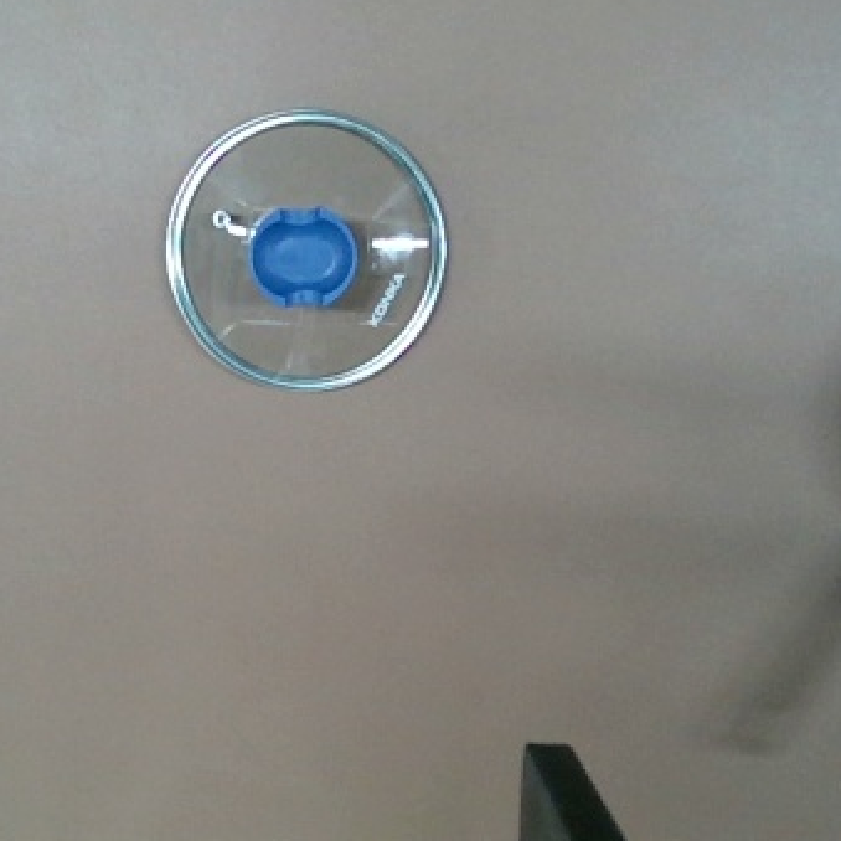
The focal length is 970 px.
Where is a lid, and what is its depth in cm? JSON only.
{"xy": [306, 236], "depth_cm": 54.7}
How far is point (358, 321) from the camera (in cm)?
61.1
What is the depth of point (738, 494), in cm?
62.1
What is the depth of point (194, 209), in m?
0.602
